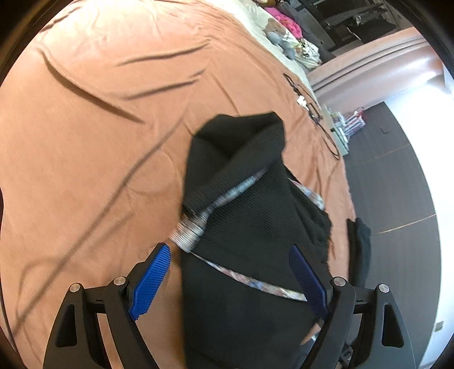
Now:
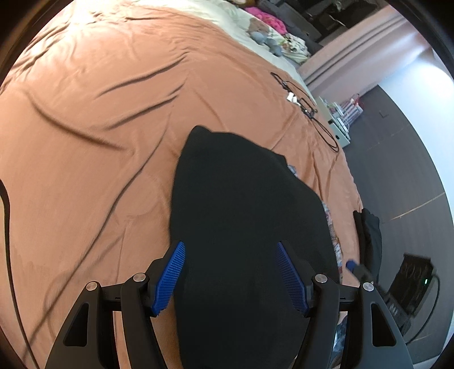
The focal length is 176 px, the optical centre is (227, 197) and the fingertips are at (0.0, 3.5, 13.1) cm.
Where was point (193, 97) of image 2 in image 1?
[213, 84]
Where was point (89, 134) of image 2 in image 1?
[106, 100]
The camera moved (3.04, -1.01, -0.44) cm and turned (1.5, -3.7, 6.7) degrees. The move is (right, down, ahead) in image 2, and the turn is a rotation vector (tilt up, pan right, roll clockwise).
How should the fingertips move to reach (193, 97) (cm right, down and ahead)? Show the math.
In image 1: (213, 84)
Lens distortion: noticeable, but triangulation still works here
With the camera's turn undone = (213, 84) rotated by (-1.5, 3.7, -6.7) degrees = (212, 93)
Shift in x = 212 − 193 = 19 px
Pixels from centre = 212 − 227 = -15 px
Depth = (focal length × move right − pixels from centre × move ahead) / shift = (176 × 3.04 − (-15) × (-0.44)) / 19 = (535.04 − 6.6) / 19 = 528.44 / 19 = 27.8 cm
Right of the camera ≈ -6.3 cm
Down from the camera ≈ -18.1 cm
From the fingertips = (right, down, depth) − fingertips = (-6.3, -18.1, 27.8) − (0.0, 3.5, 13.1) = (-6.3, -21.6, 14.7) cm
Would closing now pinch that exact spot? no
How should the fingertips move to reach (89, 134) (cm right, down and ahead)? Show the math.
In image 1: (106, 100)
Lens distortion: too large to triangulate
Depth by eye ≈ 14.5 cm
Right of the camera ≈ -15.9 cm
Down from the camera ≈ -7.2 cm
From the fingertips = (right, down, depth) − fingertips = (-15.9, -7.2, 14.5) − (0.0, 3.5, 13.1) = (-15.9, -10.7, 1.4) cm
Would closing now pinch that exact spot? no
